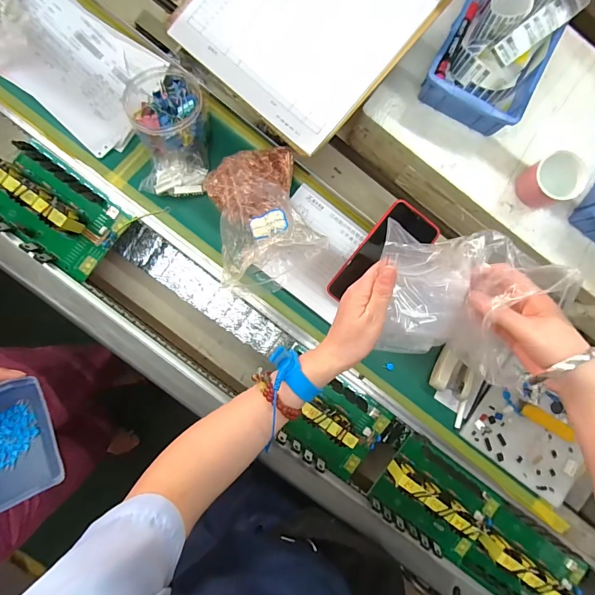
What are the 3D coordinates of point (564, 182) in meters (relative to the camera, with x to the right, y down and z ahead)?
(0.352, -0.152, 0.467)

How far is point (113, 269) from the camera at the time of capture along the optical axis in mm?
601

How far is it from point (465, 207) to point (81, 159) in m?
0.555

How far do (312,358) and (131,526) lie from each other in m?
0.198

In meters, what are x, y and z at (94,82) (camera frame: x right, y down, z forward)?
(-0.280, -0.297, 0.490)

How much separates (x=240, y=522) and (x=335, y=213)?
1.449 ft

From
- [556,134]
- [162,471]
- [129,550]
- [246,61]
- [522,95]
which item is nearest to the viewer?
[129,550]

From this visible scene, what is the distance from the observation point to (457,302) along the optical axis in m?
0.341

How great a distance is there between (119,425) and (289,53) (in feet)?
3.824

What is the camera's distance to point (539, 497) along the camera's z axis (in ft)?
1.760

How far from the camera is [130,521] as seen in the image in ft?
0.887

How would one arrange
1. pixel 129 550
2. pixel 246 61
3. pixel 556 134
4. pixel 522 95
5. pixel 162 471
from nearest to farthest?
pixel 129 550
pixel 162 471
pixel 246 61
pixel 522 95
pixel 556 134

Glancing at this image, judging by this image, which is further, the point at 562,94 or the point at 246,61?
the point at 562,94

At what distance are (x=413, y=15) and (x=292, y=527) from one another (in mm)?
633

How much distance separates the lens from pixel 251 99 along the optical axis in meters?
0.400

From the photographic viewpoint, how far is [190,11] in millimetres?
390

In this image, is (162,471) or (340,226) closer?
(162,471)

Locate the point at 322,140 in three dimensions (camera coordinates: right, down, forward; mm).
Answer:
(29, -179, 404)

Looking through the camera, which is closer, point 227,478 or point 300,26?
point 227,478

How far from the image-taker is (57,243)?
0.506 m

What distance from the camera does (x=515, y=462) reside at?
1.744 ft

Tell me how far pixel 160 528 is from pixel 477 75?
0.589m

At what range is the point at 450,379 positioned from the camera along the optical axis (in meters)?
0.512
